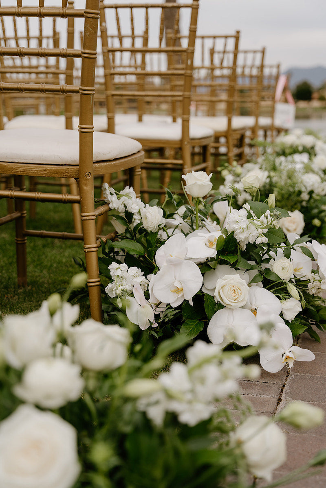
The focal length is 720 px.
Question: ok so pixel 263,395 and the chair leg at 21,236, which one is further away from the camera in this shot
Answer: the chair leg at 21,236

Question: How far is the chair cushion at 161,130 from the chair leg at 21,236? Measure in m.
Answer: around 0.73 m

Question: Say which is more distant from the camera: the chair cushion at 161,130 or pixel 306,268.
Answer: the chair cushion at 161,130

Question: what is distance of pixel 246,323 to the camera
Measure in m.
Answer: around 1.76 m

Question: I'd like the distance from the camera to pixel 16,164. Measure in m.
Answer: around 1.86 m

